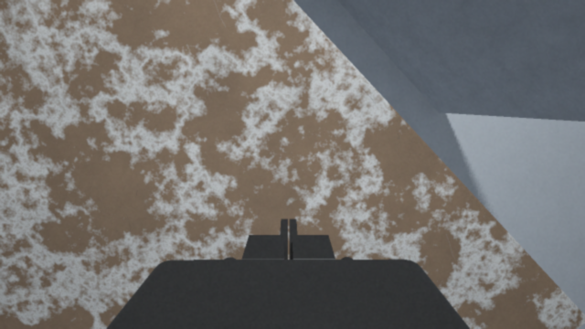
<question>the depth at the spot at pixel (x=98, y=162)?</question>
<answer>Its depth is about 26.4 centimeters.</answer>
<question>the depth at the spot at pixel (x=355, y=120)?</question>
<answer>Its depth is about 26.3 centimeters.</answer>
<question>the depth at the spot at pixel (x=108, y=90)?</question>
<answer>Its depth is about 25.4 centimeters.</answer>
<question>the depth at the spot at pixel (x=345, y=225)?</question>
<answer>Its depth is about 28.0 centimeters.</answer>
<question>the depth at the spot at pixel (x=366, y=60)?</question>
<answer>Its depth is about 95.5 centimeters.</answer>
<question>the depth at the spot at pixel (x=33, y=245)?</question>
<answer>Its depth is about 27.6 centimeters.</answer>
<question>What's the depth of the spot at pixel (x=513, y=86) in this frame?</question>
<answer>The spot at pixel (x=513, y=86) sits about 58.4 centimeters away.</answer>
<question>Distance from the spot at pixel (x=108, y=90) to the spot at pixel (x=513, y=86)?</question>
<answer>Roughly 64.3 centimeters.</answer>
